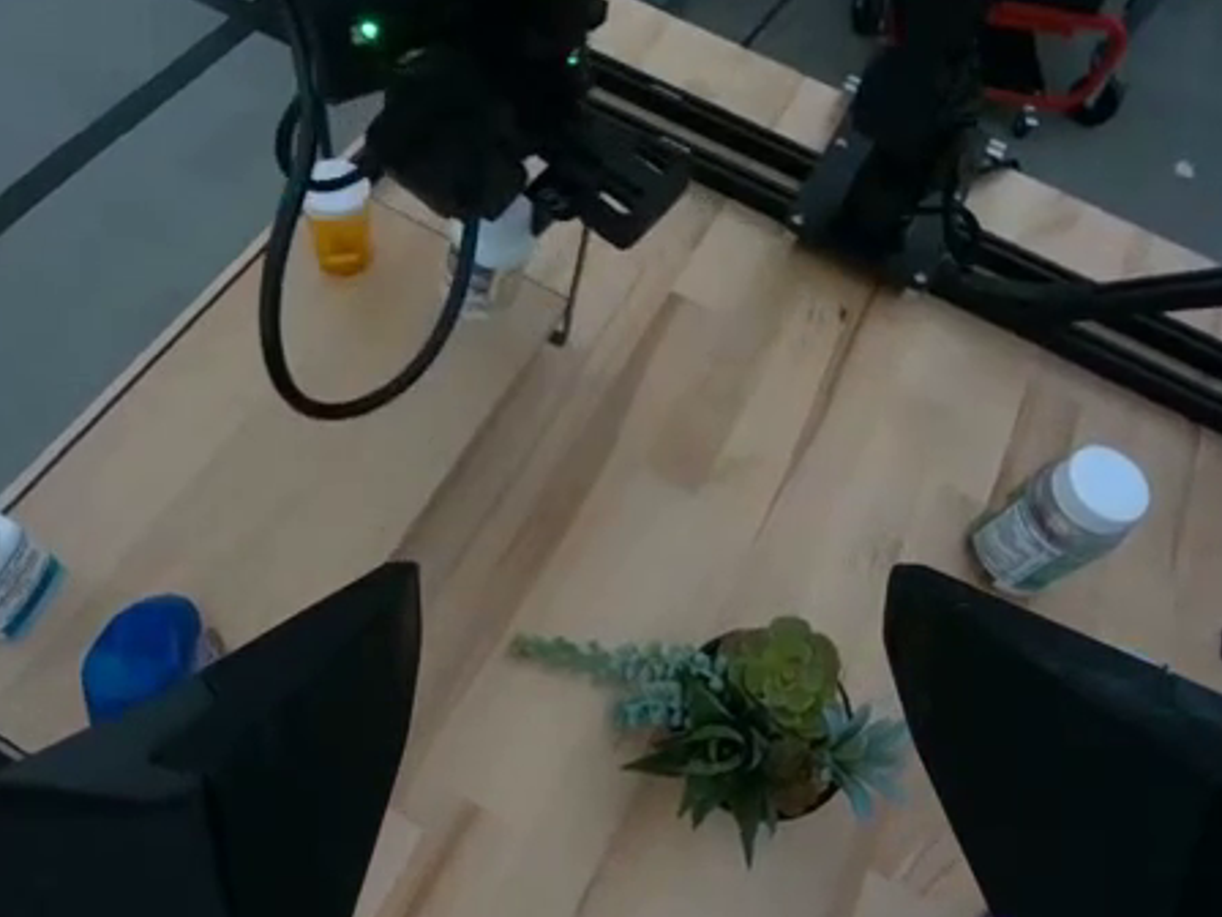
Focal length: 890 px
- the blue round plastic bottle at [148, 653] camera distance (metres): 0.382
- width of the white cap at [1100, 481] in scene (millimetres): 50
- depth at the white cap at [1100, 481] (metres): 0.516
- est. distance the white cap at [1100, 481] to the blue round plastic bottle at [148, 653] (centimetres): 51.6
